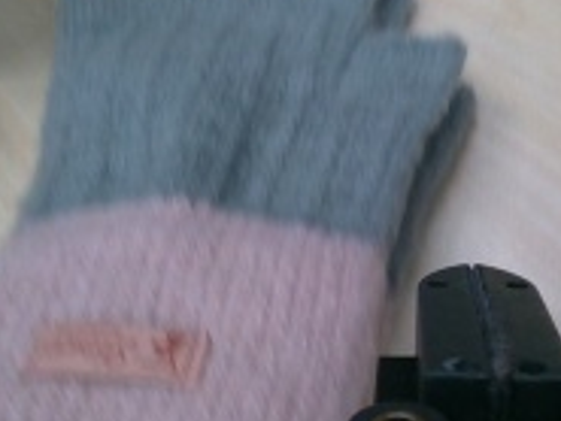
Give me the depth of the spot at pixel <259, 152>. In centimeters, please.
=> 16.7 centimeters
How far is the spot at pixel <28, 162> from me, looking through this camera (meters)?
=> 0.203 meters
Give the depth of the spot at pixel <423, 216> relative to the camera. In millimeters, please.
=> 161 millimeters
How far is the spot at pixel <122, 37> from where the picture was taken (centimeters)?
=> 20.2 centimeters
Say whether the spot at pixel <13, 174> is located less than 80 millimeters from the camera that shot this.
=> No
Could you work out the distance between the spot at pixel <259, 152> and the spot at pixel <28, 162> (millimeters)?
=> 73 millimeters
